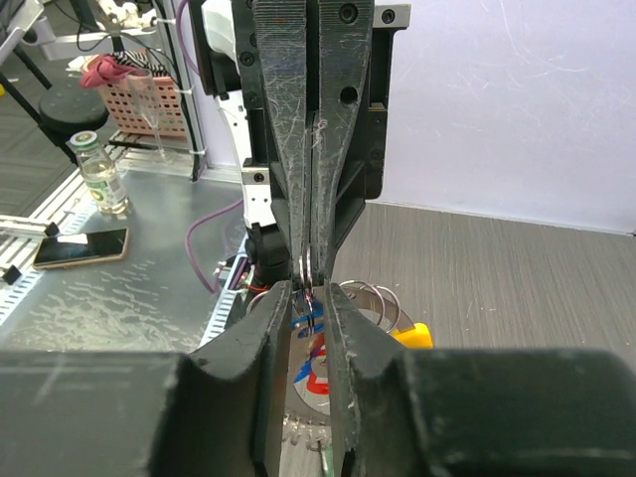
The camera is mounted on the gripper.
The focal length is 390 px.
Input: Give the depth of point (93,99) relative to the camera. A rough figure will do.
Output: 1.46 m
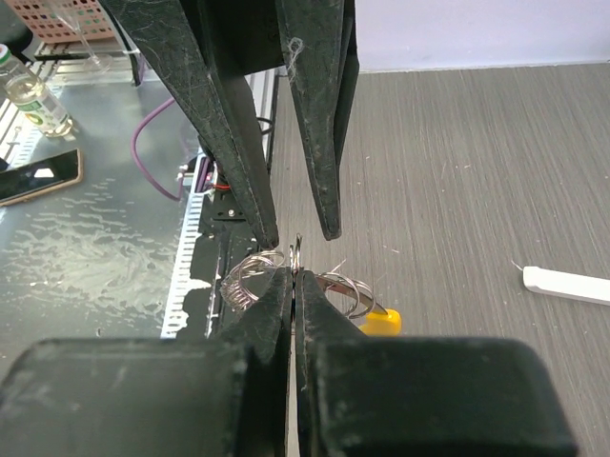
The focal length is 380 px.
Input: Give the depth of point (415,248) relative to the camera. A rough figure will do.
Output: 0.56 m
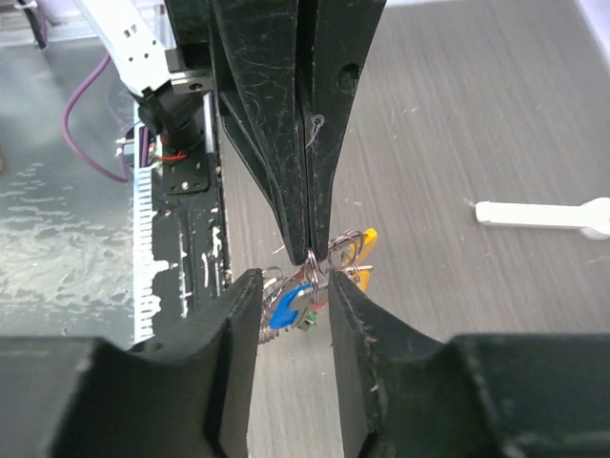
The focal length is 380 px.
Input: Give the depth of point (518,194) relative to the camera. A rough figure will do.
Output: 0.58 m
